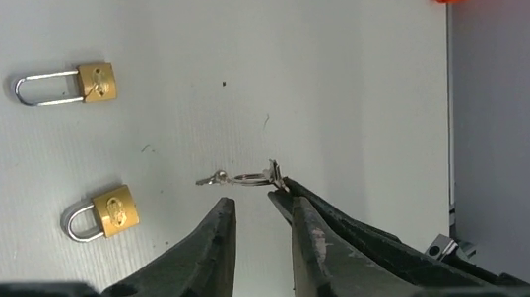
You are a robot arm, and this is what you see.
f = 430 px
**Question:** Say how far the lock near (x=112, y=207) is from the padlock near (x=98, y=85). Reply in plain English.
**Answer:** The Euclidean distance from the lock near (x=112, y=207) to the padlock near (x=98, y=85) measures 4 inches.

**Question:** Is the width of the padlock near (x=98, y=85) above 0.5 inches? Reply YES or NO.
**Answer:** YES

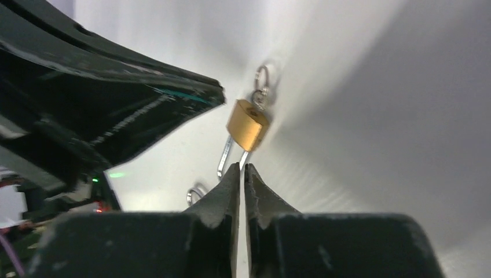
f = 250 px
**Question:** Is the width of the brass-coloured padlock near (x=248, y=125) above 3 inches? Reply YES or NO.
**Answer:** NO

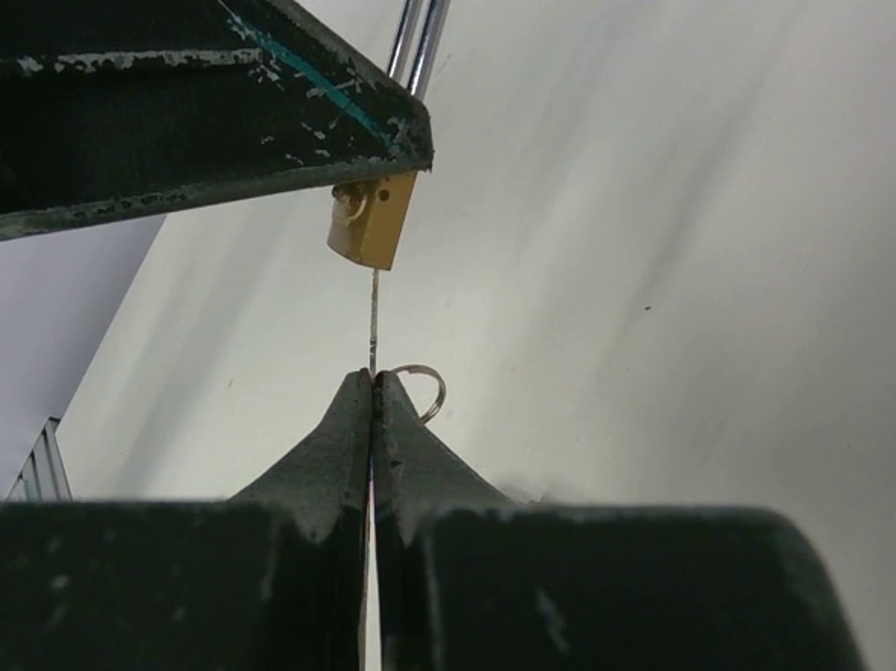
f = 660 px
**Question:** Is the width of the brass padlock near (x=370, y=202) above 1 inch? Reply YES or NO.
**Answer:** NO

